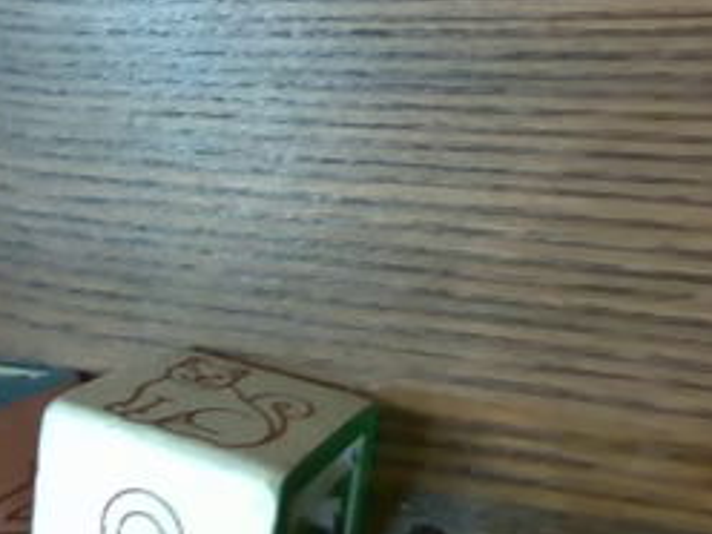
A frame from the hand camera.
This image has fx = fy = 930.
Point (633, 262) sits 4.4 inches from the camera.
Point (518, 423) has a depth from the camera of 4.6 inches.
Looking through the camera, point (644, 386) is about 4.4 inches away.
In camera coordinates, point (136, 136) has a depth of 5.2 inches.
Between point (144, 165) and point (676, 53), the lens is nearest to point (676, 53).
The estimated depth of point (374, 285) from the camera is 4.8 inches.
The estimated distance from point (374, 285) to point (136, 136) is 1.6 inches.
